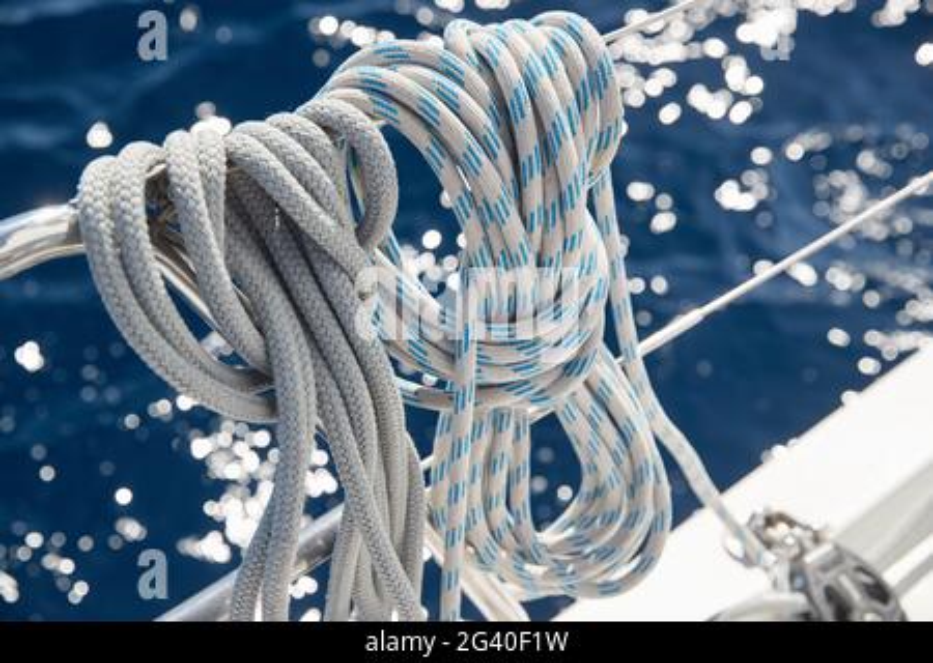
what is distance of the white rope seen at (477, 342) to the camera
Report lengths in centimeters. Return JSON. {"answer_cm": 138}
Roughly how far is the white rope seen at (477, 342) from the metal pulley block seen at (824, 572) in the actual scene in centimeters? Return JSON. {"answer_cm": 34}
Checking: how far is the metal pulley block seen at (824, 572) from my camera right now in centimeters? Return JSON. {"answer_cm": 147}
